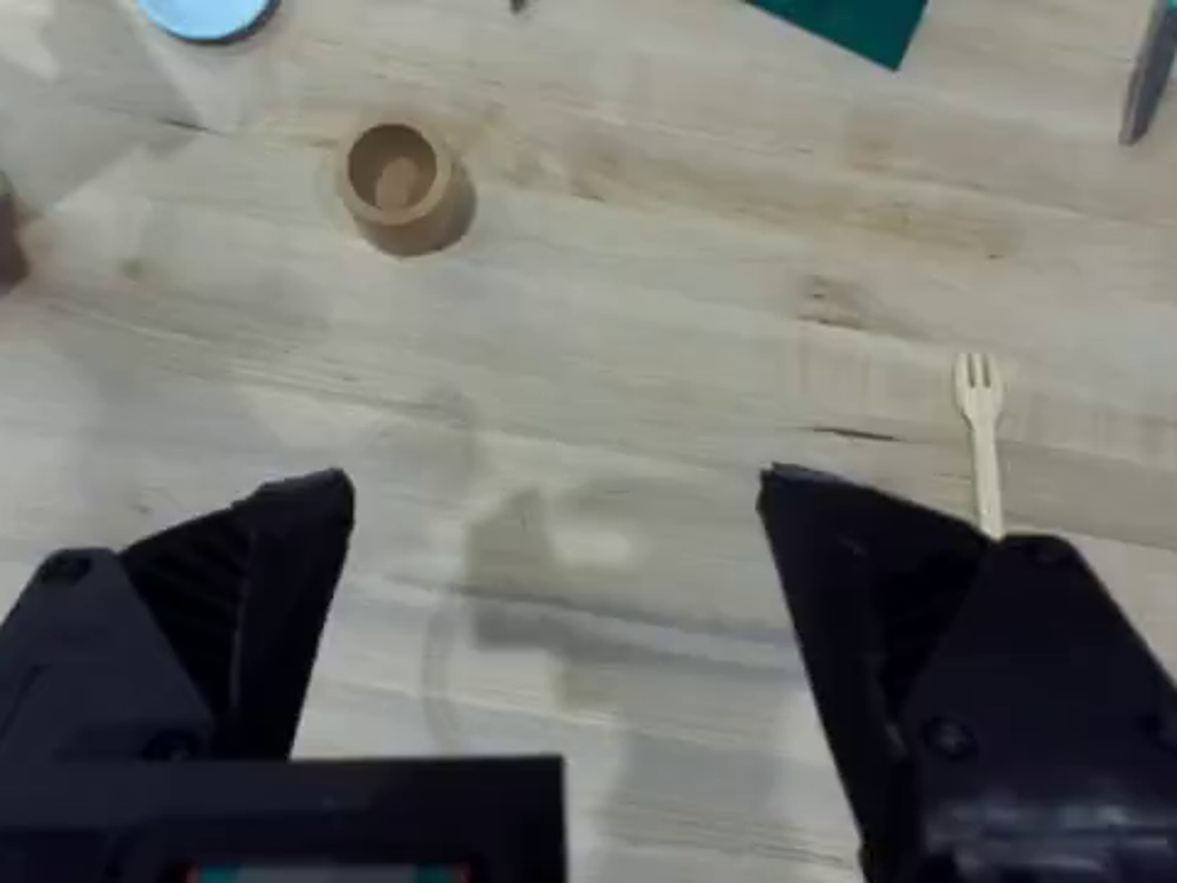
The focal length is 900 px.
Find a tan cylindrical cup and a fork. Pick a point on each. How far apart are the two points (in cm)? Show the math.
Tan cylindrical cup: at (405, 192), depth ~ 46.9 cm
Fork: at (977, 378), depth ~ 49.7 cm
Offset across the image ~ 32.6 cm
Depth offset = 49.7 - 46.9 = 2.8 cm
Distance = sqrt(offset across the image**2 + depth offset**2) = sqrt(32.6**2 + 2.8**2) = 32.7 cm
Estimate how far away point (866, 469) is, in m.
0.494
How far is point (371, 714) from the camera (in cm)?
47.0
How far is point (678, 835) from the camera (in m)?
0.472
